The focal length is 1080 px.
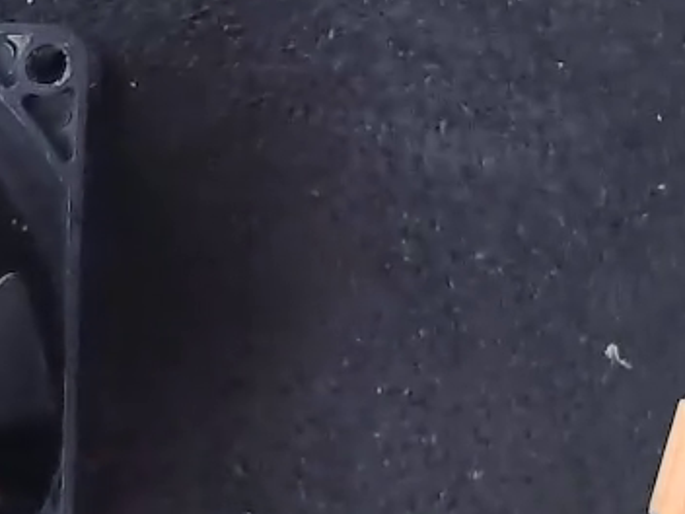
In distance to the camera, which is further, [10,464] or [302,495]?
[302,495]

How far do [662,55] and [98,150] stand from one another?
0.086m

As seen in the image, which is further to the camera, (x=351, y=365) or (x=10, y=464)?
(x=351, y=365)

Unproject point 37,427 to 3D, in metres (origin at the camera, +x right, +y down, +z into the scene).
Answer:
(-0.039, 0.022, 0.132)

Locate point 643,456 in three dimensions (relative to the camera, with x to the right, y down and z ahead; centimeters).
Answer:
(5.1, 3.3, 17.0)

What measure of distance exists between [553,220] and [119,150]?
0.065 meters

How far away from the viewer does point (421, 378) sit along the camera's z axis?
0.160 m

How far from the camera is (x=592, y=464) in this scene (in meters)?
0.168

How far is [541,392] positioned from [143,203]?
6.8 cm

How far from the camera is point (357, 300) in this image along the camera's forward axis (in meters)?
0.156

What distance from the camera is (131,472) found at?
15.6 cm

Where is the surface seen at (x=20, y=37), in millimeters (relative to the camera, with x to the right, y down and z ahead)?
(-35, -25, 113)

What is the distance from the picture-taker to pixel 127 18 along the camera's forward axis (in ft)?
0.472

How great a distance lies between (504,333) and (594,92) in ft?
0.129

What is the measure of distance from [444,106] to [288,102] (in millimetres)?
23

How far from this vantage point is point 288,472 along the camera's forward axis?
0.160 meters

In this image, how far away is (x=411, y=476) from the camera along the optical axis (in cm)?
16.3

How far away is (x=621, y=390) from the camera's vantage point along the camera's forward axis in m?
0.167

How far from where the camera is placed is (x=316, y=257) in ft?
0.506

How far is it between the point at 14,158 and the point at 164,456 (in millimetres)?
56

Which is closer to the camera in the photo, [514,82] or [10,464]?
[10,464]
